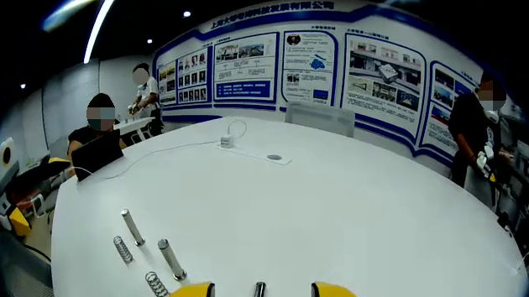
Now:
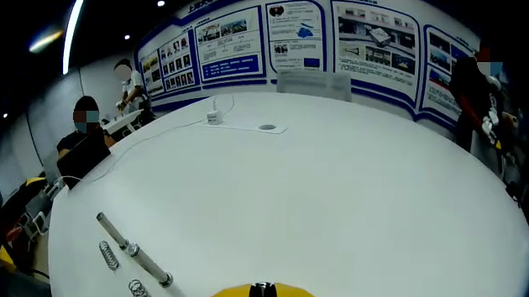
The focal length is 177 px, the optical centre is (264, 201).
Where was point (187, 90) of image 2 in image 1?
[199, 105]
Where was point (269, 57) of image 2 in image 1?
[280, 85]
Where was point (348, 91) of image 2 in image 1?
[351, 125]
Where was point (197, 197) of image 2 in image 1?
[211, 211]
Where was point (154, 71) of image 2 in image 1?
[169, 81]
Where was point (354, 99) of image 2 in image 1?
[357, 133]
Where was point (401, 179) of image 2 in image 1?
[388, 212]
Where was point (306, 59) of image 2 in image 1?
[315, 91]
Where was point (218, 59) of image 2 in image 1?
[232, 80]
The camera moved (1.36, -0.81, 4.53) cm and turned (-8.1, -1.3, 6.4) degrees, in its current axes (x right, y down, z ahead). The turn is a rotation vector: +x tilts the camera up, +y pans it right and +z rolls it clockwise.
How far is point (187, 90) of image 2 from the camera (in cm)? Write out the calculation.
Same point in image 1: (199, 105)
Lens distortion: too large to triangulate
Depth: about 252.5 cm
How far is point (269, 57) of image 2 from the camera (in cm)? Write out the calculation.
Same point in image 1: (280, 85)
Lens distortion: too large to triangulate
Depth: about 161.4 cm
